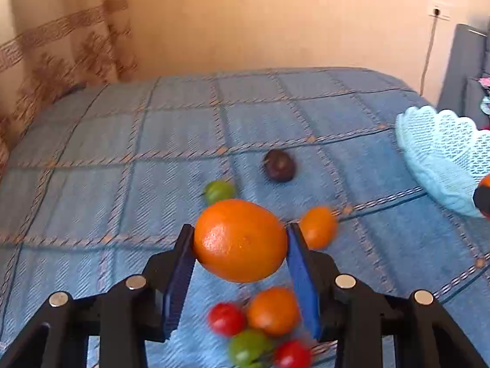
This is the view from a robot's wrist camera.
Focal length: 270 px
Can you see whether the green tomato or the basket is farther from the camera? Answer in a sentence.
Seen from the camera, of the green tomato and the basket the further one is the basket.
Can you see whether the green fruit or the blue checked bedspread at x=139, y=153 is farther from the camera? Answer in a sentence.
Seen from the camera, of the green fruit and the blue checked bedspread the further one is the blue checked bedspread.
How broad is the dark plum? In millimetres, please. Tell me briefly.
The dark plum measures 41mm across.
